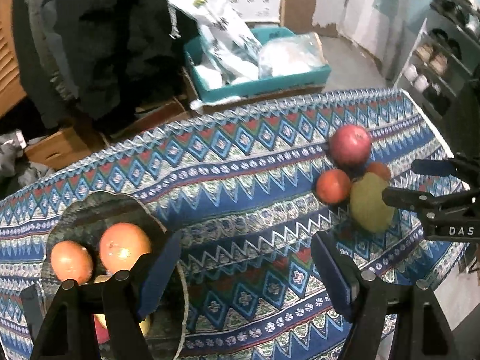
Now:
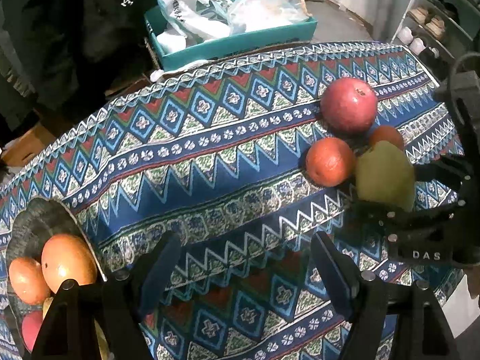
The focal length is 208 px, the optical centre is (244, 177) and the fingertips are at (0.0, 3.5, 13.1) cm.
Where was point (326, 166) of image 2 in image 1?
[331, 189]
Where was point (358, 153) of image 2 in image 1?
[354, 181]
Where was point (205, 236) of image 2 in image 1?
[246, 231]
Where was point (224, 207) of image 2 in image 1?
[259, 212]
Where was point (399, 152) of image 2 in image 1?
[385, 183]
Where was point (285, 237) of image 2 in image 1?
[288, 242]
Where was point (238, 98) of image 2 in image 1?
[269, 135]
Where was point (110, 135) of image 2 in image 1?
[170, 151]
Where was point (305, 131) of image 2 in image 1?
[316, 163]
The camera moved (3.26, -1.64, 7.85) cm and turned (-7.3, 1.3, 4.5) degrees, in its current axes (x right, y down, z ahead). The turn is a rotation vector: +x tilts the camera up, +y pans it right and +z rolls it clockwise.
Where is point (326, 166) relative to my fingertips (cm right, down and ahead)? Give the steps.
Same point in image 1: (331, 189)
Lens distortion: too large to triangulate
Depth by eye: about 17.2 cm
Right of the camera: about 7.2 cm
Down from the camera: about -1.0 cm
From the fingertips = (right, down, depth) - fingertips = (7.2, -1.0, 17.2) - (0.0, 3.5, 13.1) = (7.2, -4.5, 4.1) cm
Between the fingers? no
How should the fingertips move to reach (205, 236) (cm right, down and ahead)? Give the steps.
Same point in image 1: (246, 231)
Lens distortion: too large to triangulate
Depth by eye: about 16.7 cm
Right of the camera: about -3.3 cm
Down from the camera: about 4.9 cm
From the fingertips = (right, down, depth) - fingertips = (-3.3, 4.9, 16.7) - (0.0, 3.5, 13.1) = (-3.3, 1.4, 3.6) cm
Between the fingers? no
